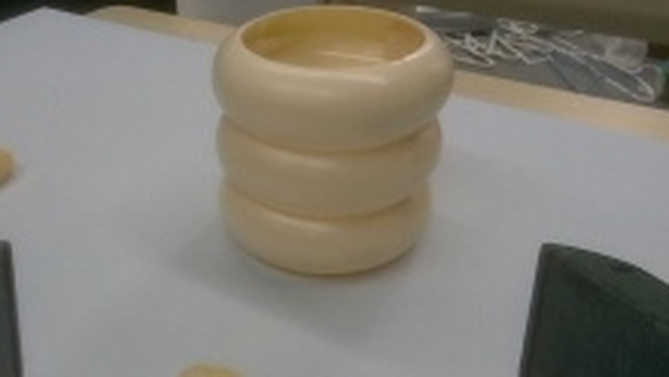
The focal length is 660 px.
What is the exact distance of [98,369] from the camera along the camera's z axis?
252 mm

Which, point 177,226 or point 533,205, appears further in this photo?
point 533,205

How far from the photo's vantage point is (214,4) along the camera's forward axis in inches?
102.65

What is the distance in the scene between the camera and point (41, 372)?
0.247 m

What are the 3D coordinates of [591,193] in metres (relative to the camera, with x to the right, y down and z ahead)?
(0.135, 0.003, 0.389)

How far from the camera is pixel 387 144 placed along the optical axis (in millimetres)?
280

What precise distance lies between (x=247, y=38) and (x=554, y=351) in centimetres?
23.7

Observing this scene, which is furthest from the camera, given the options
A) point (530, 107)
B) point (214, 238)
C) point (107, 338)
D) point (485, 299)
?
point (530, 107)

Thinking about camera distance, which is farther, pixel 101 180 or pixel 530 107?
pixel 530 107

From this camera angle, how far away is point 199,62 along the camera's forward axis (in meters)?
0.525

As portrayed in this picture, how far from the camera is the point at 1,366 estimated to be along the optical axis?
0.085 m

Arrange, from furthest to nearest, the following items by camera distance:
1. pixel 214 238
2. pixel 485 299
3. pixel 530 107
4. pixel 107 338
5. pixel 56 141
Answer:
pixel 530 107
pixel 56 141
pixel 214 238
pixel 485 299
pixel 107 338

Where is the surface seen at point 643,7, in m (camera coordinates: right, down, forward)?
(0.650, -0.387, 1.600)

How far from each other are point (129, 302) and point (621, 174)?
28.4 centimetres

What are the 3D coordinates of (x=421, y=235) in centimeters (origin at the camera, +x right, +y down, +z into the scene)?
(4.1, 2.4, 34.3)

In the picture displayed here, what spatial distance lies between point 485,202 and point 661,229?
0.083 m

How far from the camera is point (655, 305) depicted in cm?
8.5

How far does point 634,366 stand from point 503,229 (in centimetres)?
27.3

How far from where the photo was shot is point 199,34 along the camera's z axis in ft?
2.101

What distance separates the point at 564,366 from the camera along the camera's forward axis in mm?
97

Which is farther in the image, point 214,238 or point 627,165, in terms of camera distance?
point 627,165

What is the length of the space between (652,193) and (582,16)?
138.2 centimetres

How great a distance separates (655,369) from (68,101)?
0.448 m
